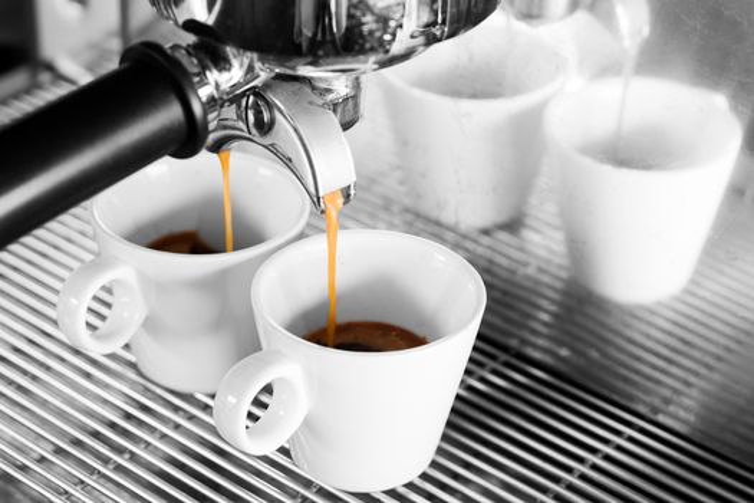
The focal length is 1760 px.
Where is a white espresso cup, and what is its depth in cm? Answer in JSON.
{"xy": [349, 385], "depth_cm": 48.1}
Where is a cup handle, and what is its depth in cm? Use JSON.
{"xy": [244, 395], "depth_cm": 47.7}
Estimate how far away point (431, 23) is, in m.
0.434
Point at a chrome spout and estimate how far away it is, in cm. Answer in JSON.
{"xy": [279, 115], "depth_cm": 45.0}
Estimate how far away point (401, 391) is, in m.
0.484
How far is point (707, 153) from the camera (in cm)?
49.5
